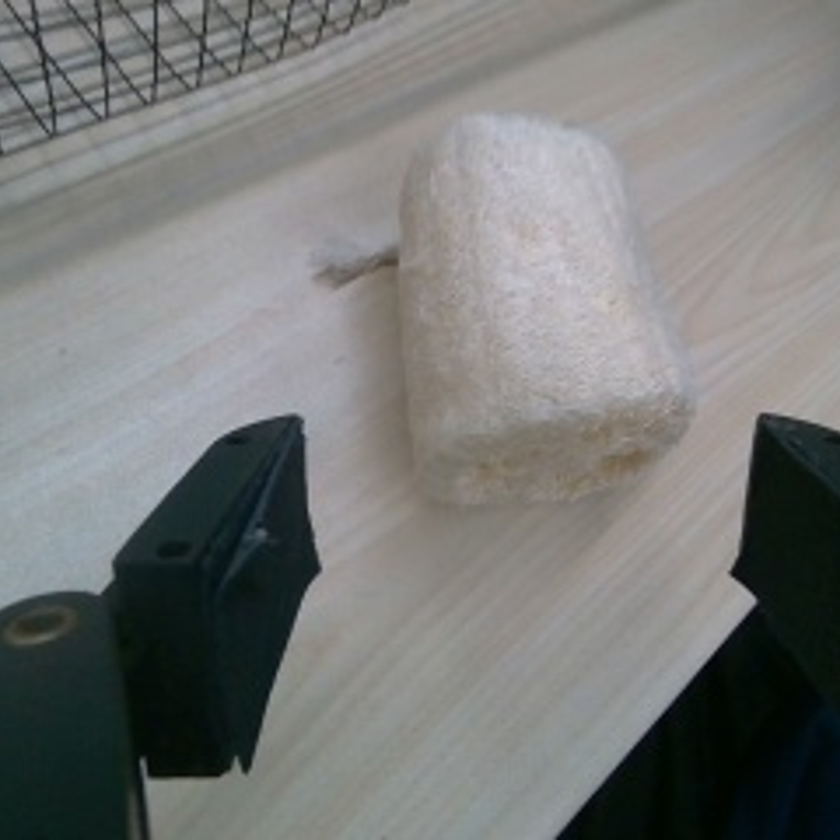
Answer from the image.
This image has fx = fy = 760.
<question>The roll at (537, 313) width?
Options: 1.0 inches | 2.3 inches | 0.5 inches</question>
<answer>2.3 inches</answer>
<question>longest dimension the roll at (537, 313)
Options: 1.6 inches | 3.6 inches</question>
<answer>3.6 inches</answer>
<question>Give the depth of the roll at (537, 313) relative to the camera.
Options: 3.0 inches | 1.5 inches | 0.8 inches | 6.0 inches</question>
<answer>6.0 inches</answer>
